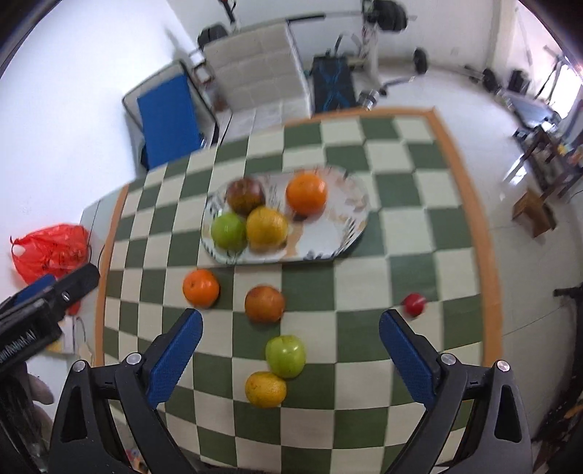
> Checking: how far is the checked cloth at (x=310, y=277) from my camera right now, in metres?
approx. 0.334 m
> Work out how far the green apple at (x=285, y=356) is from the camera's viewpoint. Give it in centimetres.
approx. 25.7 cm
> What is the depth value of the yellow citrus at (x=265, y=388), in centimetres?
approx. 24.6 cm
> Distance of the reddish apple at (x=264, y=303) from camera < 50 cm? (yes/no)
yes
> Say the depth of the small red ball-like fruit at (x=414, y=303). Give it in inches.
approx. 10.4 in
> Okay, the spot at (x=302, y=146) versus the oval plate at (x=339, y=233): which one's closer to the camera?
the oval plate at (x=339, y=233)
